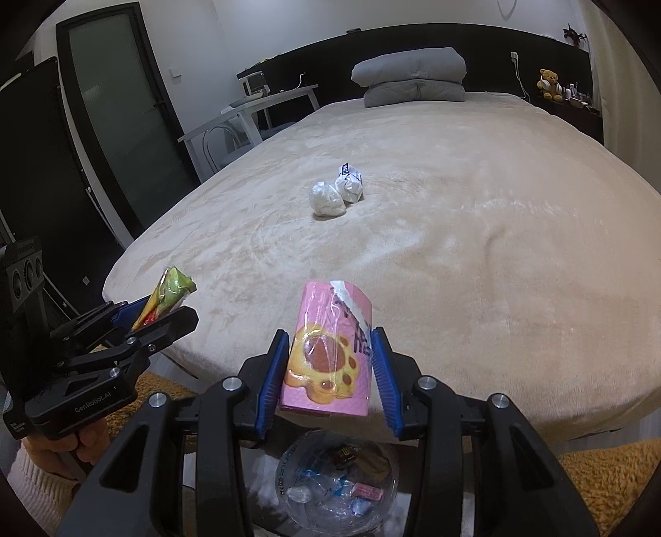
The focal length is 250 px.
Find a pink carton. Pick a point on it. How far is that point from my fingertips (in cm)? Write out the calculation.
Where the fingertips would meet: at (329, 343), depth ≈ 12.9 cm
Pink carton: at (329, 368), depth ≈ 9.8 cm
Ahead = object depth - fingertip depth = 9.8 - 12.9 = -3.1 cm
Right of the fingertips ≈ 0.0 cm
Down from the fingertips ≈ 0.2 cm
Straight-line distance = √(ahead² + right² + down²) = √((-3.1)² + 0.0² + 0.2²) = 3.1 cm
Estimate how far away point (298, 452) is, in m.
0.444
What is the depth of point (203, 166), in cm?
142.4
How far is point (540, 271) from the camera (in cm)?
18.6
